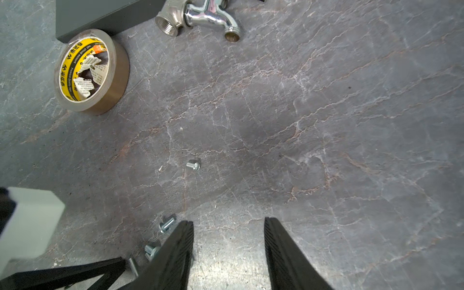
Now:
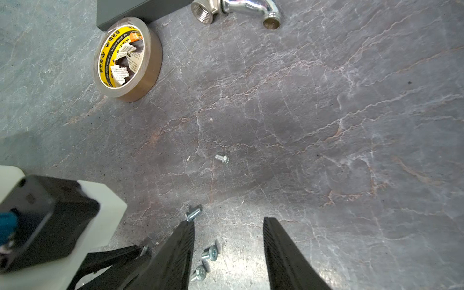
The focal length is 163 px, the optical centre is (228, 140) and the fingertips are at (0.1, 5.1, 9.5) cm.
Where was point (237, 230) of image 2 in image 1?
[211, 235]
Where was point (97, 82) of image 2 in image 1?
[59, 96]
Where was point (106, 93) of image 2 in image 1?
[70, 107]
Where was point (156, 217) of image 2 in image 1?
[129, 232]
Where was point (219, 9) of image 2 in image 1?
[183, 22]
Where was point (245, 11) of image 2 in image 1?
[208, 25]
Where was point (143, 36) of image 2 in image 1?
[108, 48]
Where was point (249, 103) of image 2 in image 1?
[217, 111]
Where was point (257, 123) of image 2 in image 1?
[225, 129]
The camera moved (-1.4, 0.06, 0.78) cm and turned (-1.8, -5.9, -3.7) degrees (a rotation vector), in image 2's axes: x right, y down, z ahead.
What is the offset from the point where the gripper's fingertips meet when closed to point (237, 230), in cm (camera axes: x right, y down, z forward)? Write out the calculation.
Match in image 1: (211, 235)
Lens distortion: small
With the camera's turn undone = (211, 235) rotated by (1.8, 5.9, 3.7) degrees = (222, 227)
Parallax in x = 222 - 237 = -15 px
Pixels from centre = 222 - 228 = -6 px
Depth = (focal length · move right - pixels from centre · move ahead) / parallax = (163 · (-1.4) - (-6) · 0.78) / (-15) = (-228.2 - (-4.68)) / (-15) = -223.52 / (-15) = 14.9 cm
Right of the camera ≈ 0.8 cm
Down from the camera ≈ 7.8 cm
Offset = (right, down, depth) - fingertips = (0.8, 7.8, 14.9) - (0.1, 5.1, 9.5) = (0.7, 2.7, 5.4) cm
Between the fingers? no
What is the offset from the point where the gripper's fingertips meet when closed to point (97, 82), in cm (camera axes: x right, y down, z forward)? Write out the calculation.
Match in image 1: (59, 96)
Lens distortion: small
With the camera's turn undone = (59, 96) rotated by (1.8, 5.9, 3.7) degrees = (92, 85)
Parallax in x = 92 - 97 = -5 px, too small to triangulate
Depth by eye ≈ 21.9 cm
Right of the camera ≈ -17.7 cm
Down from the camera ≈ -7.2 cm
Offset = (right, down, depth) - fingertips = (-17.7, -7.2, 21.9) - (0.1, 5.1, 9.5) = (-17.8, -12.3, 12.4) cm
Between the fingers? no
